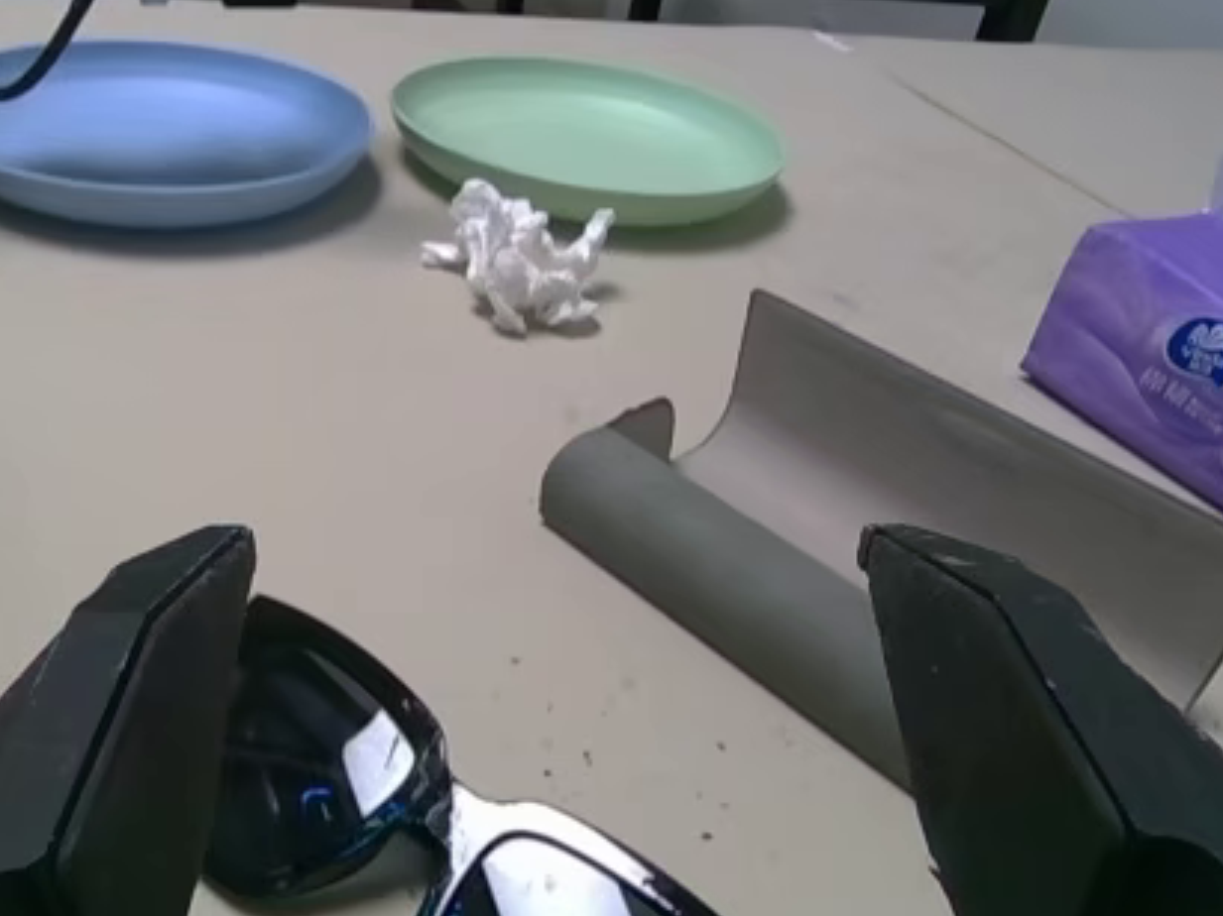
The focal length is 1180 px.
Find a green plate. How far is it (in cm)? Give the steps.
Position in the image: (581, 141)
Opposite edges: (400, 122), (784, 162)
Size in the image = √((784 - 400)² + (162 - 122)²) = 386 px
Actual size ≈ 17.8 cm
Distance from the camera = focal length × actual size / size in the image = 1180 × 17.8 / 386 = 54.4 cm
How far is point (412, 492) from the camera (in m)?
0.324
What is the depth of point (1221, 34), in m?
1.657
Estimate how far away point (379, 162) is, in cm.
53.2
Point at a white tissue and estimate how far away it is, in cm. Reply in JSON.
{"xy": [528, 278], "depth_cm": 41.7}
